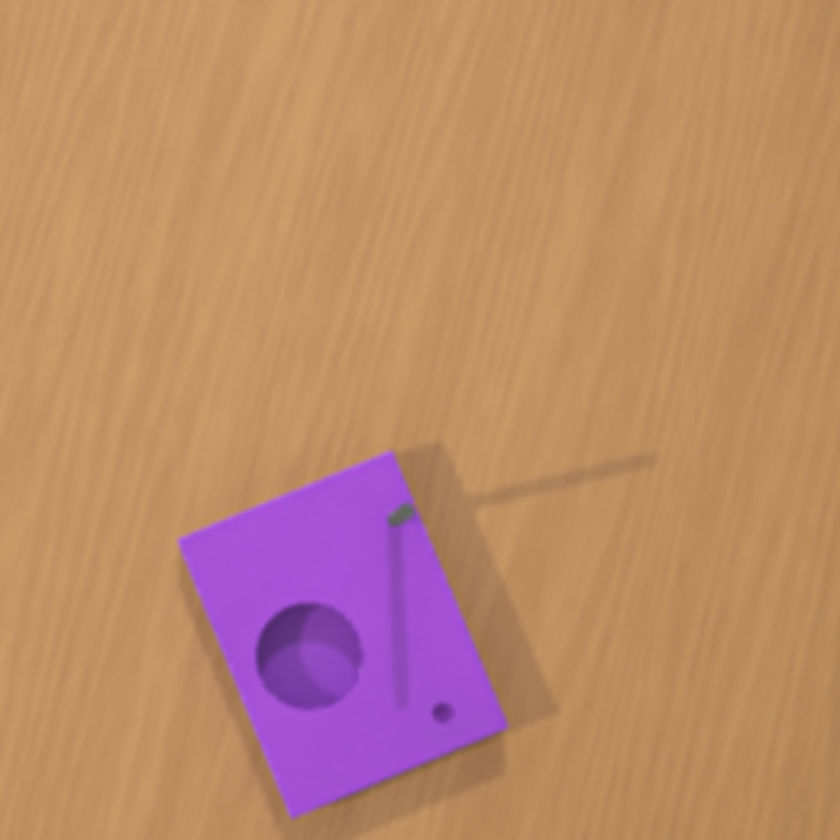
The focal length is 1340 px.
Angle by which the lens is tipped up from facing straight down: 9°
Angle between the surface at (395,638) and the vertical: 90°
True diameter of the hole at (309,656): 0.033 metres
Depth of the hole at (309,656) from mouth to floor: 0.010 metres
